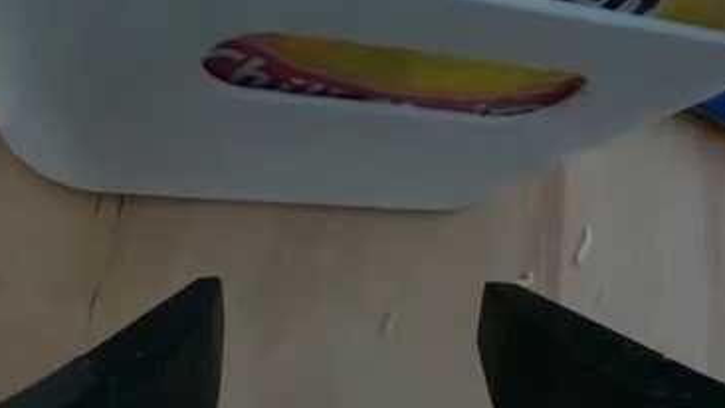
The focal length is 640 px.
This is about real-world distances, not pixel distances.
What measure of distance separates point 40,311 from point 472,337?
3.81 inches

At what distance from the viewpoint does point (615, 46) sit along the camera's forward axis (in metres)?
0.09

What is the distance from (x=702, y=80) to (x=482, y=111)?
3.1cm

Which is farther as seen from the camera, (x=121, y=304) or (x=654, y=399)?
(x=121, y=304)

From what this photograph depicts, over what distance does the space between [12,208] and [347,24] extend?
8.9 cm

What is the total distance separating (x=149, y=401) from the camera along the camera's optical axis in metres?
0.07

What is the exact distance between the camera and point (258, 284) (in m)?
0.14

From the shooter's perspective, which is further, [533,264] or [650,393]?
[533,264]

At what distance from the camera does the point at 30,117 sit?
0.10 metres

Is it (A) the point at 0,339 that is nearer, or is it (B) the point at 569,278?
(A) the point at 0,339

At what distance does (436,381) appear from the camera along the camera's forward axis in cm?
14.9

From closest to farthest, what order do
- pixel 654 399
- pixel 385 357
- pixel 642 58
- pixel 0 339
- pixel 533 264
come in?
pixel 654 399 → pixel 642 58 → pixel 0 339 → pixel 385 357 → pixel 533 264

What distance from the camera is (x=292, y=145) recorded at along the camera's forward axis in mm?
113

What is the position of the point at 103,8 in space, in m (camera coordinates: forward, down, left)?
(0.068, -0.022, 0.029)

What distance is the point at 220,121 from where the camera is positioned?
0.10 metres

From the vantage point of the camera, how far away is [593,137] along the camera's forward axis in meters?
0.12

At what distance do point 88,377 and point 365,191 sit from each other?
0.272ft

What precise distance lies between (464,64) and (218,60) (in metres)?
0.03

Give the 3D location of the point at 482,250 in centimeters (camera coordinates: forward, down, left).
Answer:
(16.7, 1.2, -3.0)

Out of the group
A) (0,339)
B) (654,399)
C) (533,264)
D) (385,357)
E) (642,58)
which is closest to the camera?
(654,399)

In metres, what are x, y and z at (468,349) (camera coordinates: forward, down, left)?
(0.155, 0.034, -0.025)

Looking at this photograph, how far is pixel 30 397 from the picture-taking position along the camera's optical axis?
2.47 inches

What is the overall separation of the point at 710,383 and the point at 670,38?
4.2 centimetres
